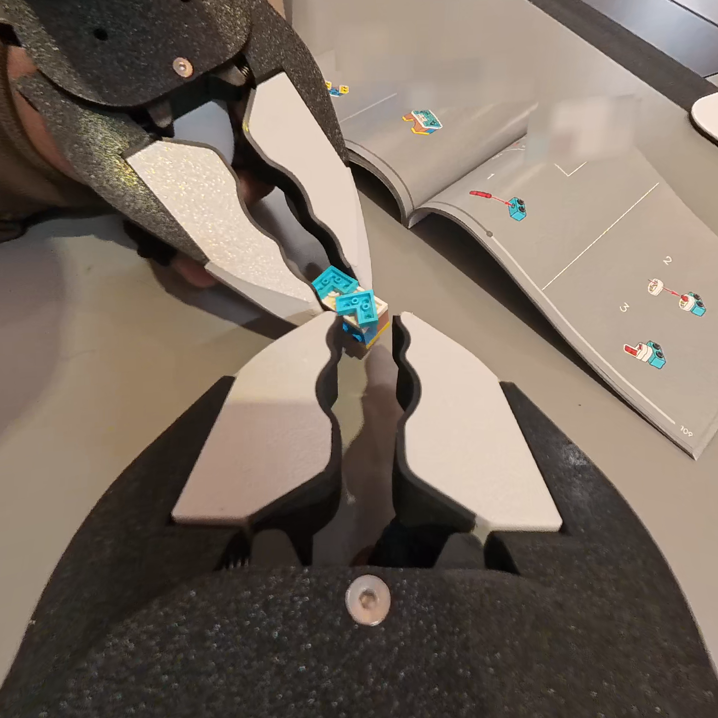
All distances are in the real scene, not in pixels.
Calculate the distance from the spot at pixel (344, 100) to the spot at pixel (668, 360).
Just about 25.9 cm.

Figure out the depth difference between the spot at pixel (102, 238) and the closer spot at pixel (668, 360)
4.0 cm, approximately.

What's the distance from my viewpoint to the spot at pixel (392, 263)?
20.5 cm from the camera.

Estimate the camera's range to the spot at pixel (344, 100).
25.6 cm from the camera.

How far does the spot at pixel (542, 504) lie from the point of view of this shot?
Looks like 6.8 cm.

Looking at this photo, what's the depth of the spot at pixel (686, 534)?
The camera is 14.8 cm from the spot at pixel (686, 534).

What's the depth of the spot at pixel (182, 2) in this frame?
Estimated at 11.9 cm.

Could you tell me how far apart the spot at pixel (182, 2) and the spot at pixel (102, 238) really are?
About 13.9 cm, straight-line.

